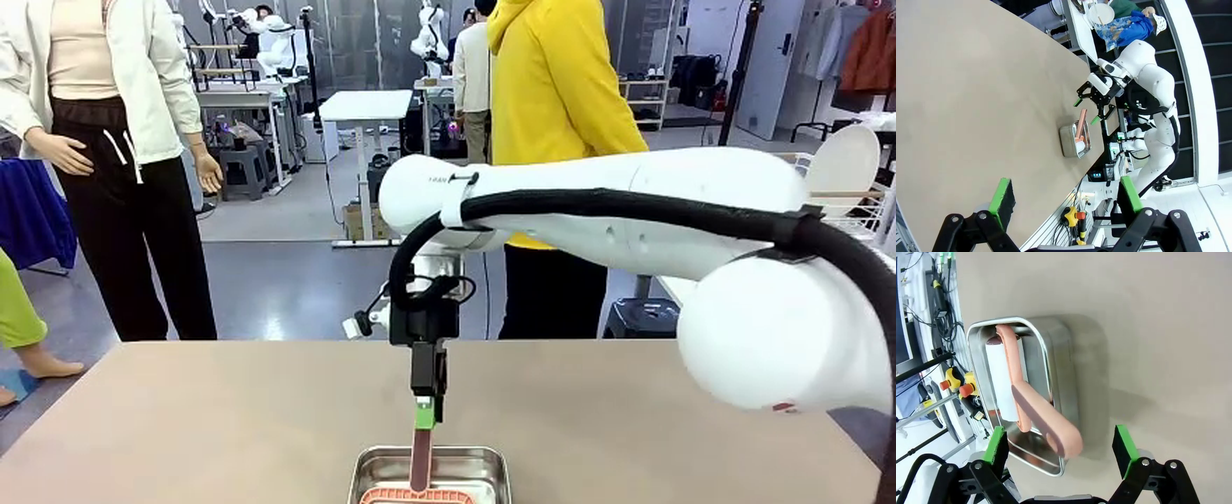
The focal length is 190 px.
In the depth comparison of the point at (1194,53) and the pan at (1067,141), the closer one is the pan at (1067,141).
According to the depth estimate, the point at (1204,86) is 2.79 meters from the camera.
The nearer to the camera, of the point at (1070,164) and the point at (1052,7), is the point at (1070,164).
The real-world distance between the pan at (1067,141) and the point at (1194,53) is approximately 3.63 meters.
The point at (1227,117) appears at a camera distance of 2.64 meters.
